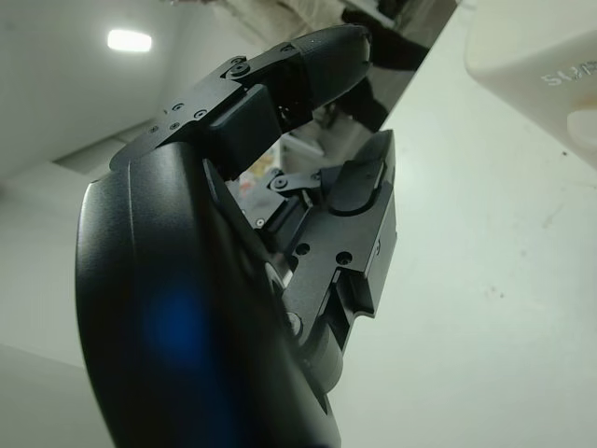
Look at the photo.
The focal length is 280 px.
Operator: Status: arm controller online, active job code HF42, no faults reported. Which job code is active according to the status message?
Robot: HF42
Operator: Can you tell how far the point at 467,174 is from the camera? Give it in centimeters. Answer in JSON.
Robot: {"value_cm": 22.6}
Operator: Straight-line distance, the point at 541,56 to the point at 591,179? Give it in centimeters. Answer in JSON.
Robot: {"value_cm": 12.0}
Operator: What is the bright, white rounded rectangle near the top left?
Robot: It is a light that's switched on, up on the ceiling.
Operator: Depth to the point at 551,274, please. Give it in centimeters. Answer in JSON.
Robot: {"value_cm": 14.6}
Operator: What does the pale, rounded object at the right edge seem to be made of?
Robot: Plastic, by the look of it
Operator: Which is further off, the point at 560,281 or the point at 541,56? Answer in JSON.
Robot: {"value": "point at 560,281"}
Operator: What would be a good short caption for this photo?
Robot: Black robotic gripper over a white tabletop
